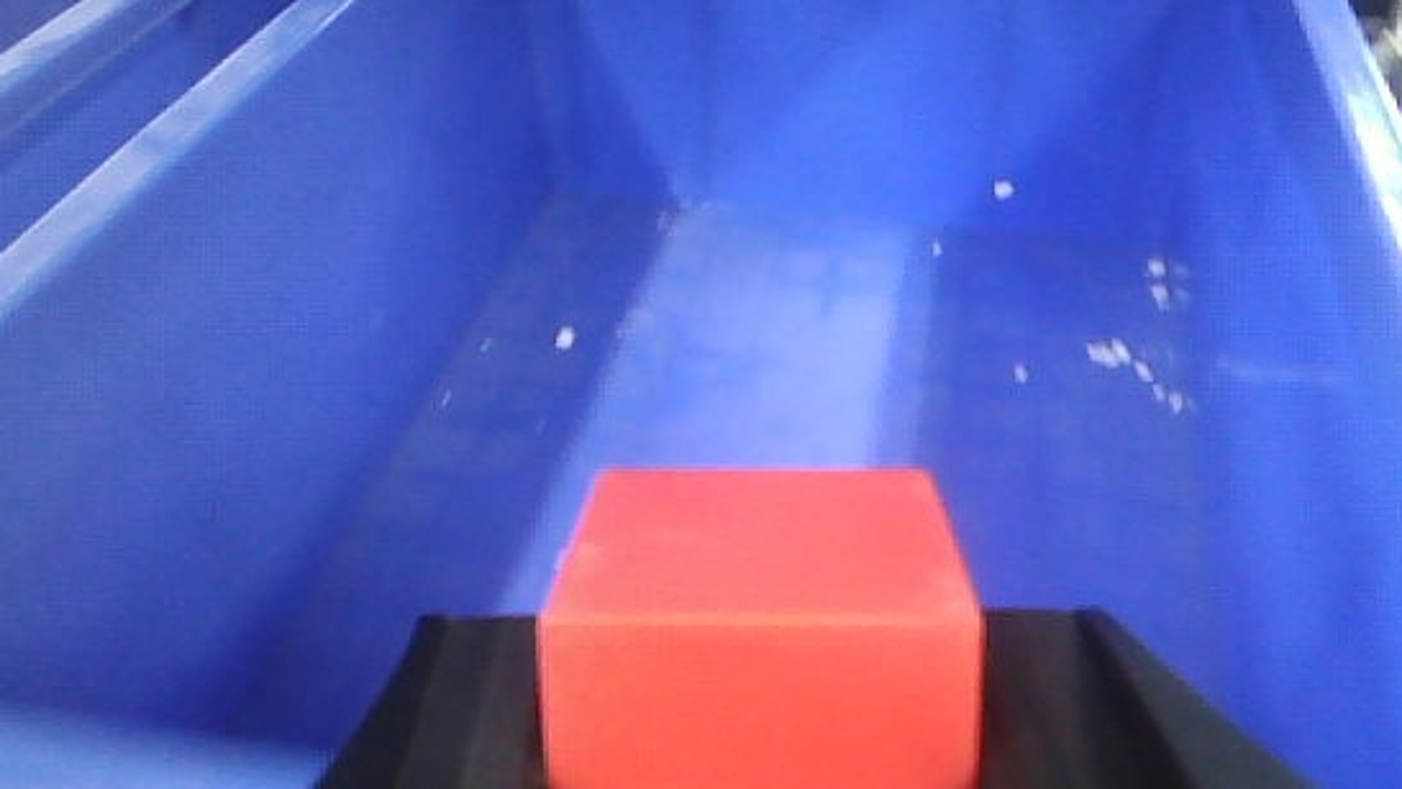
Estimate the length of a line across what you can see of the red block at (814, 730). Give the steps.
True size: about 3.4 cm
Endpoints: (542, 730), (980, 730)
Apparent size = 980 - 542 = 438 px
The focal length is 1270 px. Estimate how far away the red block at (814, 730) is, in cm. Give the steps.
Distance from the camera = focal length * true size / apparent size = 1270 * 3.4 / 438 = 9.9 cm
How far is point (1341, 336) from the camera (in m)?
0.344
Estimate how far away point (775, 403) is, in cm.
52.7
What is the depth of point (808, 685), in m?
0.097
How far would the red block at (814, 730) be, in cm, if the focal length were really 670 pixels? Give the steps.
Distance from the camera = focal length * true size / apparent size = 670 * 3.4 / 438 = 5.2 cm
